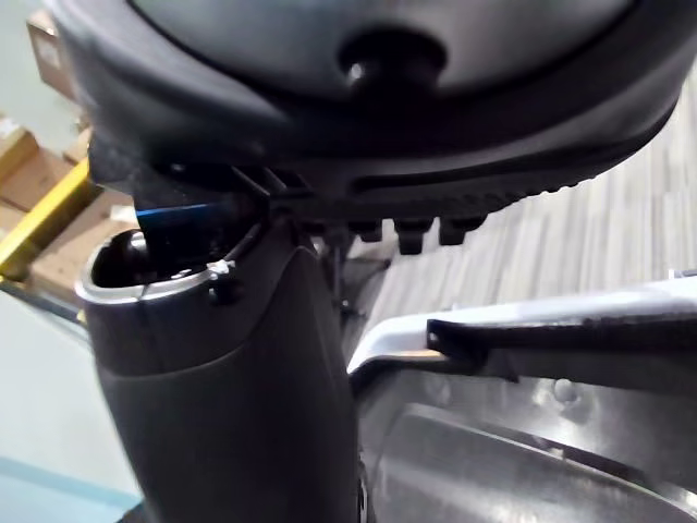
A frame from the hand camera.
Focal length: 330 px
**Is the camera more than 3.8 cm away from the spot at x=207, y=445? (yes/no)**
Yes

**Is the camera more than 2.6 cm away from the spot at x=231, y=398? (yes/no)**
Yes

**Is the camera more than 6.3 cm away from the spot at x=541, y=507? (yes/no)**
Yes

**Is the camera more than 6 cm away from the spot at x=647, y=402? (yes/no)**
Yes

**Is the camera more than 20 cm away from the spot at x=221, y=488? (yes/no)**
No

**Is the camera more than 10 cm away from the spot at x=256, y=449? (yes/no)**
No

